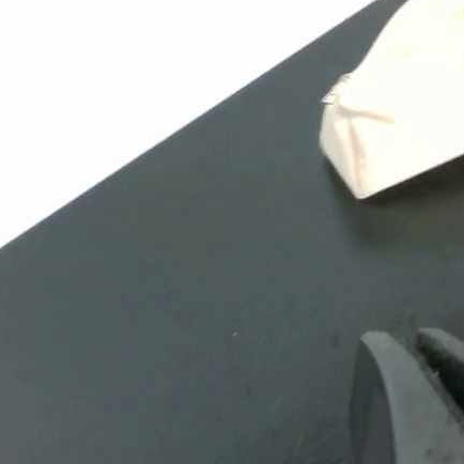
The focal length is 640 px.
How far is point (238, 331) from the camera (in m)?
0.473
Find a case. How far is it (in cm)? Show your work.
Position in the image: (417, 111)
Opposite edges: (390, 19), (453, 158)
Size in the image = √((453 - 390)² + (158 - 19)²) = 153 px
Actual size ≈ 10.5 cm
Depth = focal length · actual size / size in the image = 640 · 10.5 / 153 = 43.9 cm
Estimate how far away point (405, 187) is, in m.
0.497
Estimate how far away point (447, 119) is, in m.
0.438
